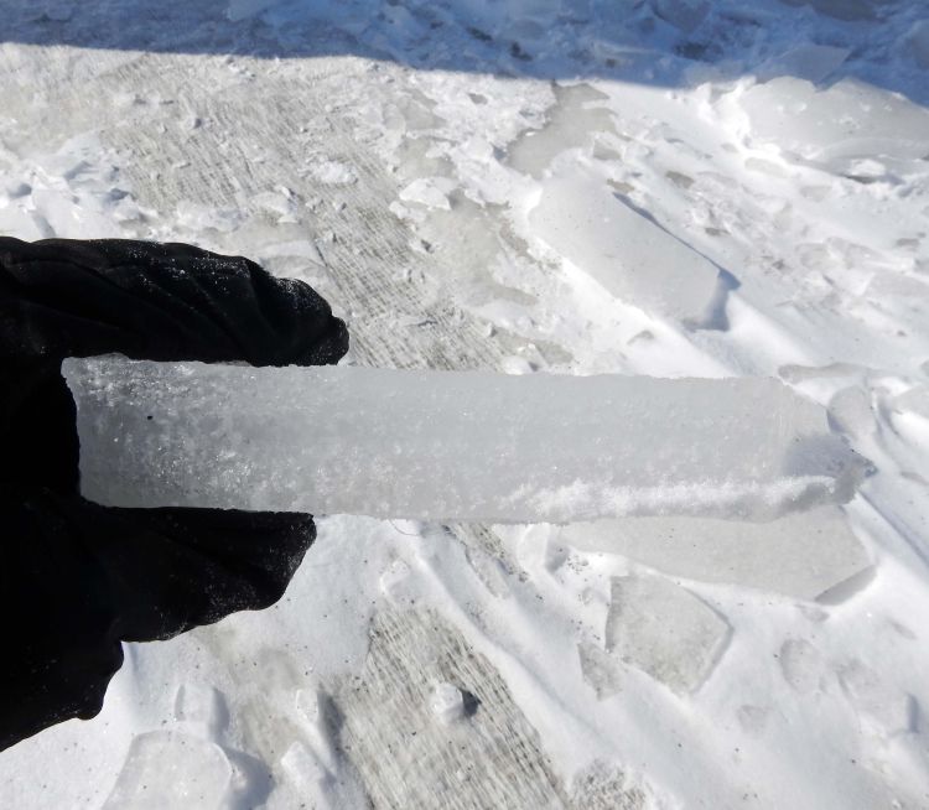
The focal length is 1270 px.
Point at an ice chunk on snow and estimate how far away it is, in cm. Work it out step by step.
Position in the image: (447, 444)
Endpoints: (82, 431), (856, 462)
Size in the image = √((856 - 82)² + (462 - 431)²) = 775 px
Physical size ≈ 24.0 cm
Distance from the camera = focal length · physical size / size in the image = 1270 · 24.0 / 775 = 39.3 cm
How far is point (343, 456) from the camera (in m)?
0.385
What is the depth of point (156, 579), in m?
0.370
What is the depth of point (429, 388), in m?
0.398
